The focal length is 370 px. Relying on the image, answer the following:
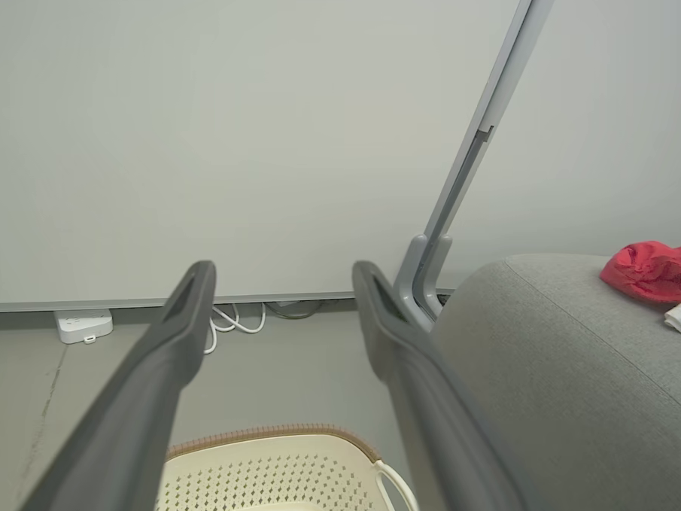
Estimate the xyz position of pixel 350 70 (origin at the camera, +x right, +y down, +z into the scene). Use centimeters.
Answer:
(1.6, -31.0, 61.0)

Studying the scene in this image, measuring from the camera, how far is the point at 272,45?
53.9 centimetres

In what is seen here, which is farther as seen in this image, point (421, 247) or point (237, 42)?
point (421, 247)

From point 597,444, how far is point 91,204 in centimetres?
76.7

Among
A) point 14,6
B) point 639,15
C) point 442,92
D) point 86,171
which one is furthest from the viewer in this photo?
point 639,15

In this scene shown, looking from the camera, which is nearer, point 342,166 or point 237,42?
point 237,42

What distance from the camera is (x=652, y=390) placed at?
0.43 meters

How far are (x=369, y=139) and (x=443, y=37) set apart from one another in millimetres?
210

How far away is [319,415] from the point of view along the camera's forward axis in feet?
2.20

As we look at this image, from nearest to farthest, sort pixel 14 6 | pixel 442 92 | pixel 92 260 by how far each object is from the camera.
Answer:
pixel 14 6, pixel 92 260, pixel 442 92

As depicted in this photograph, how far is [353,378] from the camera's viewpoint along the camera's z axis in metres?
0.78

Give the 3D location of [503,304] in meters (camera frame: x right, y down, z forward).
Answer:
(0.246, 0.074, 0.591)

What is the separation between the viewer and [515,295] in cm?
58.6

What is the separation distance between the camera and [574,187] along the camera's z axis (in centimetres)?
100.8

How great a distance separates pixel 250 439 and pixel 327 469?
4.88 inches

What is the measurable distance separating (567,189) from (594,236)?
271 millimetres

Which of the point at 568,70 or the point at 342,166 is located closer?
the point at 342,166

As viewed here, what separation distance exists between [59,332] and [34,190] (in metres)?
0.29

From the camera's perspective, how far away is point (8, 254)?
53.4cm

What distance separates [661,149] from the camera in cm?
105.5

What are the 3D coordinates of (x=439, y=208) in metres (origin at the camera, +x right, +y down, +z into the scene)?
(0.225, -0.108, 0.873)

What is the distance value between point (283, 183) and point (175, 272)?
0.885ft

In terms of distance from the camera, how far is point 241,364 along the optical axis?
0.72 meters
